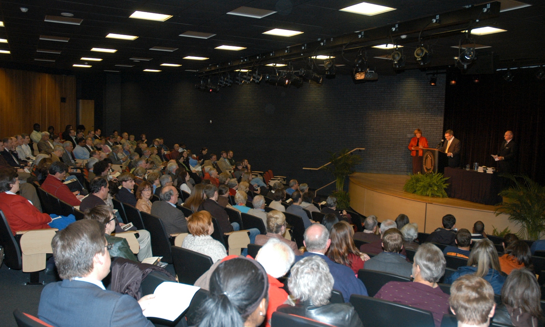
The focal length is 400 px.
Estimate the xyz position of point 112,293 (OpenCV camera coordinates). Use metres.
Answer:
(-0.67, 0.54, 1.66)

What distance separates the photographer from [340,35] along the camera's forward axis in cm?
758

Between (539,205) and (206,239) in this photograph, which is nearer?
(206,239)

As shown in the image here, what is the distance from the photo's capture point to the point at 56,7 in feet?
20.6

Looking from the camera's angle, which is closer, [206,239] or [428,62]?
[206,239]

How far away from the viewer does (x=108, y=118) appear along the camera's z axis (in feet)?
52.9

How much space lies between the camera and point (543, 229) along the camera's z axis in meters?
7.16

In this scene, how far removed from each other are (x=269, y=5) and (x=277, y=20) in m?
0.83

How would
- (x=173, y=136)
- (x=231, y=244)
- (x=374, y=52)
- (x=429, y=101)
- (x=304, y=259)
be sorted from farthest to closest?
(x=173, y=136)
(x=429, y=101)
(x=374, y=52)
(x=231, y=244)
(x=304, y=259)

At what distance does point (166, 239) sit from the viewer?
14.2 feet

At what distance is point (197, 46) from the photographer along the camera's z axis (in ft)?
31.2

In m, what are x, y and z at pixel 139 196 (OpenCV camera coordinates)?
(-1.78, 0.44, 5.32)

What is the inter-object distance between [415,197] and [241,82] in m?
5.96

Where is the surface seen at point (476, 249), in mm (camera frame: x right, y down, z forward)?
(1736, 736, 3387)

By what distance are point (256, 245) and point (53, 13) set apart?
5.73 m

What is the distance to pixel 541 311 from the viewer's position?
2.56 m

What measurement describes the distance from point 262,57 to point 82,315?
890 cm

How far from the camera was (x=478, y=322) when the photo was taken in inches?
80.0

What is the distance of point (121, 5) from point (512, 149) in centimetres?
821

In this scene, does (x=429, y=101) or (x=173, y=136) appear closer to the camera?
(x=429, y=101)

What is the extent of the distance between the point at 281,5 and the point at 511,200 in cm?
565

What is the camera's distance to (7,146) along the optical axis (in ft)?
27.3

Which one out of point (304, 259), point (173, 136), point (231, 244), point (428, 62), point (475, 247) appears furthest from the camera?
point (173, 136)
